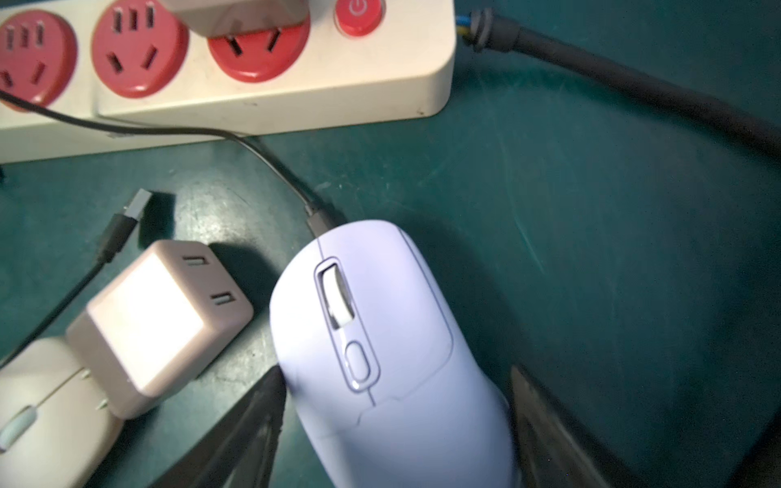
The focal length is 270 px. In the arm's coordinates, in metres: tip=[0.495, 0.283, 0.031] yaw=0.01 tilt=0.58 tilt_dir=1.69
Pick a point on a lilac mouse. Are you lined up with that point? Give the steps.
Lilac mouse: pixel (380, 338)
Going straight down, the gripper lands at: (391, 388)
Error right in the image ≈ -0.002 m
Error up in the image ≈ 0.020 m
Image right, in the arm's axes = (cos(yaw), sin(yaw)) = (cos(0.01), sin(0.01)) = (1.000, 0.010)
Image up, in the arm's axes = (-sin(yaw), cos(yaw)) = (-0.010, 1.000)
Move = error right * image right + error up * image up = -0.002 * (1.000, 0.010) + 0.020 * (-0.010, 1.000) = (-0.002, 0.020) m
Goal = tip + move = (0.495, 0.283) + (-0.002, 0.020) = (0.493, 0.303) m
Distance to move = sqrt((-0.002)^2 + 0.020^2) = 0.02010 m
Lined up (within 0.02 m)? 0.02010 >= 0.02, so no
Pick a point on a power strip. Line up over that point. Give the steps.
Power strip: pixel (270, 106)
Going straight down, the gripper lands at: (391, 388)
Error right in the image ≈ -0.046 m
Error up in the image ≈ 0.095 m
Image right, in the arm's axes = (cos(yaw), sin(yaw)) = (cos(0.01), sin(0.01)) = (1.000, 0.010)
Image up, in the arm's axes = (-sin(yaw), cos(yaw)) = (-0.010, 1.000)
Move = error right * image right + error up * image up = -0.046 * (1.000, 0.010) + 0.095 * (-0.010, 1.000) = (-0.047, 0.095) m
Goal = tip + move = (0.495, 0.283) + (-0.047, 0.095) = (0.448, 0.378) m
Distance to move = sqrt((-0.047)^2 + 0.095^2) = 0.106 m
Lined up before moving (within 0.02 m)? 0.106 >= 0.02, so no
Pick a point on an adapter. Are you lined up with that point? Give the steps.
Adapter: pixel (236, 17)
Going straight down, the gripper lands at: (391, 388)
Error right in the image ≈ -0.049 m
Error up in the image ≈ 0.113 m
Image right, in the arm's axes = (cos(yaw), sin(yaw)) = (cos(0.01), sin(0.01)) = (1.000, 0.010)
Image up, in the arm's axes = (-sin(yaw), cos(yaw)) = (-0.010, 1.000)
Move = error right * image right + error up * image up = -0.049 * (1.000, 0.010) + 0.113 * (-0.010, 1.000) = (-0.050, 0.113) m
Goal = tip + move = (0.495, 0.283) + (-0.050, 0.113) = (0.445, 0.396) m
Distance to move = sqrt((-0.050)^2 + 0.113^2) = 0.124 m
Lined up (within 0.02 m)? 0.124 >= 0.02, so no
